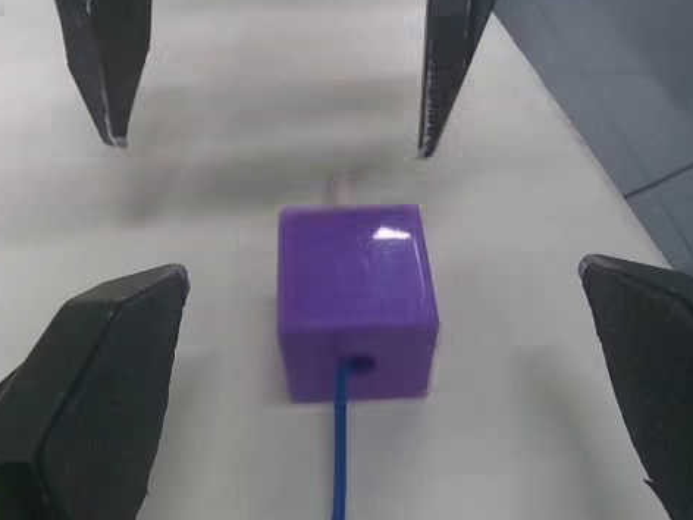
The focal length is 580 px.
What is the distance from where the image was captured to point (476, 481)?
11.0 centimetres

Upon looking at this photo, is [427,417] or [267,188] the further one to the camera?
[267,188]

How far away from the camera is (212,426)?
0.387ft

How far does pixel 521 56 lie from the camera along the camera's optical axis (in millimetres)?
204

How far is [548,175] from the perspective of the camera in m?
0.165

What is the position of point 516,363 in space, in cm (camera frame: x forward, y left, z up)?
(12.5, -3.6, -2.2)

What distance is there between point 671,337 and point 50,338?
0.255ft

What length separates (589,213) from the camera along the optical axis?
0.155 m

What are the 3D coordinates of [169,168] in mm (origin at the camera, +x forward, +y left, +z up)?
(165, 51, 27)

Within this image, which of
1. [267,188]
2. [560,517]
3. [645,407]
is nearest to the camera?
[645,407]

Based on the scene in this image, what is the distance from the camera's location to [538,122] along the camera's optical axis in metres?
0.180

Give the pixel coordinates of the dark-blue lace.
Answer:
(336, 494)

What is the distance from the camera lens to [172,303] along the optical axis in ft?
0.306

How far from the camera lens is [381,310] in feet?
0.332

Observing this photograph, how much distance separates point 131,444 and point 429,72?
0.086 m

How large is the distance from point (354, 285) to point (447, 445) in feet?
0.124

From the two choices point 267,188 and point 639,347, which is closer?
point 639,347
